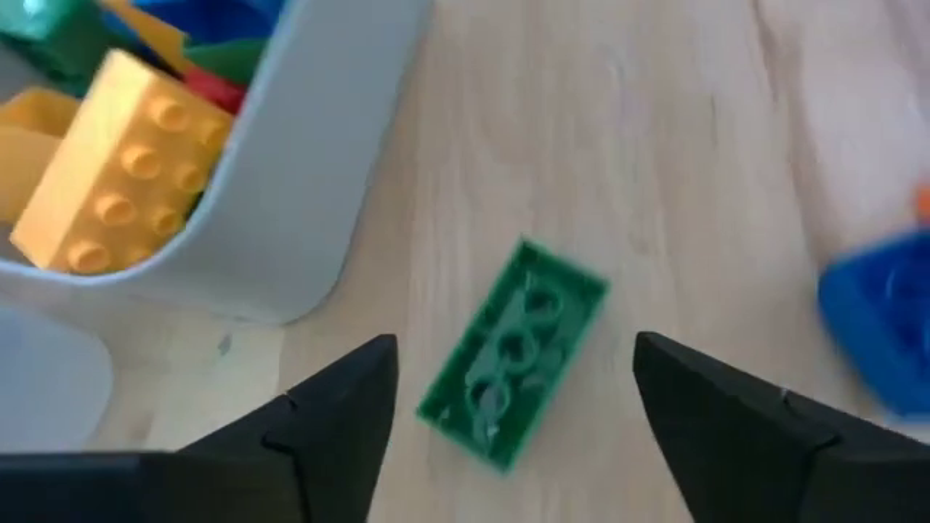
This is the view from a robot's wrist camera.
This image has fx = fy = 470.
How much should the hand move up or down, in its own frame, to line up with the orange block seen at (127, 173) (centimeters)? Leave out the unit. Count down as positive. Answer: -3.4
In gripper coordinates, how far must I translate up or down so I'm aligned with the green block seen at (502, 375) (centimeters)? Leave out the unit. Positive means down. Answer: 2.4
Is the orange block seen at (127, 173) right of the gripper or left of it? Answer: left
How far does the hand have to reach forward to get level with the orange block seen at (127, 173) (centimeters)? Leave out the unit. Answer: 4.0
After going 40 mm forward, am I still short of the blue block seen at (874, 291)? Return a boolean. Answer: false
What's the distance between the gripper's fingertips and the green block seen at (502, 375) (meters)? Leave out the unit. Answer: 0.036
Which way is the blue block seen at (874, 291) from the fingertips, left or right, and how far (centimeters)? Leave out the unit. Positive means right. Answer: 10.9
